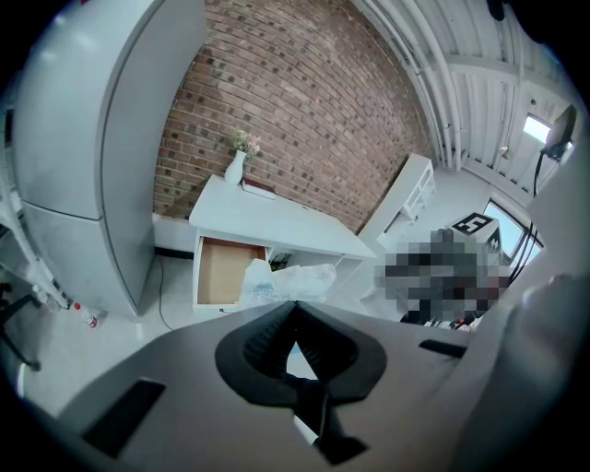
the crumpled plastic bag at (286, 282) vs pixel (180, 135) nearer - The crumpled plastic bag at (286, 282).
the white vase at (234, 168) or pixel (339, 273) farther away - Pixel (339, 273).
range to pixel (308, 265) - 1211mm.
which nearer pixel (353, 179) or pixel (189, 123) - Pixel (189, 123).
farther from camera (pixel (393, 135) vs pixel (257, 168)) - Pixel (393, 135).
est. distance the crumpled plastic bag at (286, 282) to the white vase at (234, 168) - 878mm.
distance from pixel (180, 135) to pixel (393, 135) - 1928mm.
